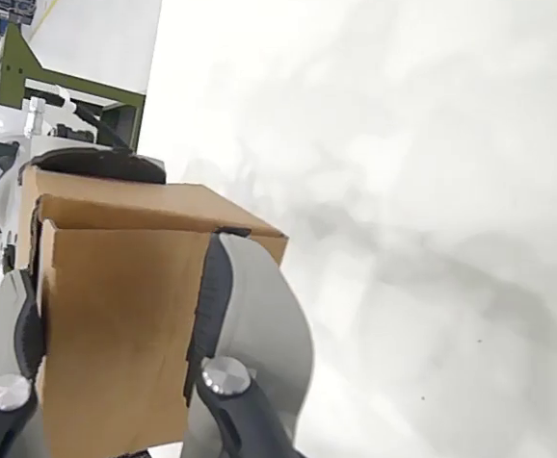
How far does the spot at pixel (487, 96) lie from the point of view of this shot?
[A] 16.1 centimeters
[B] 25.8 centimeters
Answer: B
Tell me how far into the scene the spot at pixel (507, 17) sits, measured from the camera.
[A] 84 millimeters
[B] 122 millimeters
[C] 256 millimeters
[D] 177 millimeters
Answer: C
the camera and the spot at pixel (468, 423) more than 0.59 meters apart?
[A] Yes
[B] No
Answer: B
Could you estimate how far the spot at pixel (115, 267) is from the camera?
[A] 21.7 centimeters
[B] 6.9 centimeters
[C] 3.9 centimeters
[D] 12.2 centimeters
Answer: D
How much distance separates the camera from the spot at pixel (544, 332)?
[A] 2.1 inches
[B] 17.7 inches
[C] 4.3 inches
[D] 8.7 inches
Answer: D
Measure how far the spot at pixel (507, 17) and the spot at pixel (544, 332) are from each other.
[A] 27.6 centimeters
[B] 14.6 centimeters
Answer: B
